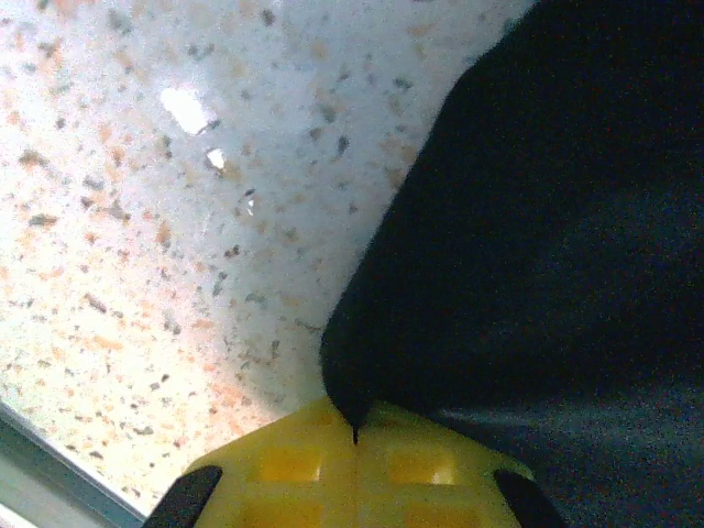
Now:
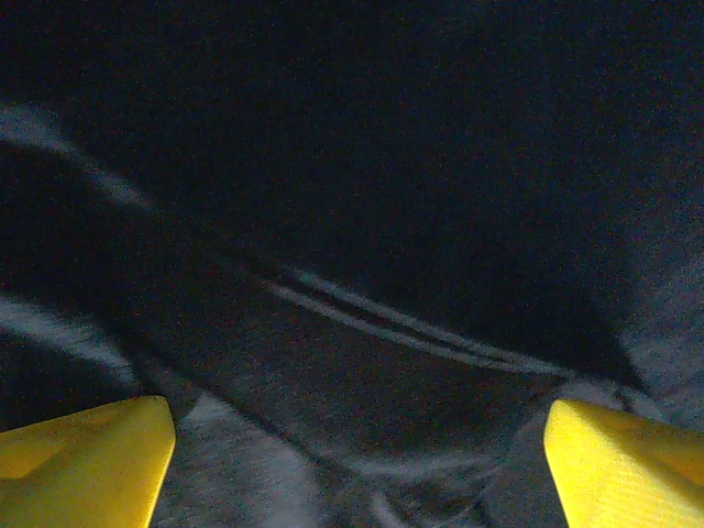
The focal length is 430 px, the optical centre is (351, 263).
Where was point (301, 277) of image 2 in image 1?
moved
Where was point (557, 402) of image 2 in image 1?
on the gripper
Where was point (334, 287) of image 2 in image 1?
moved
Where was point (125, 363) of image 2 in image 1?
moved
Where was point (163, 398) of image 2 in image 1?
on the gripper
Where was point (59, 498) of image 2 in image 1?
on the gripper
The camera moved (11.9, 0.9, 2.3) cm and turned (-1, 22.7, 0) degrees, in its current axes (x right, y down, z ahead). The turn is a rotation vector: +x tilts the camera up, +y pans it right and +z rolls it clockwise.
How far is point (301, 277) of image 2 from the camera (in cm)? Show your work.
Match in image 1: it moved, so can't triangulate
Estimated depth ≈ 8.9 cm
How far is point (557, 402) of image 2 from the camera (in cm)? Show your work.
Match in image 1: it moves with the camera, so can't triangulate
Estimated depth ≈ 9.0 cm
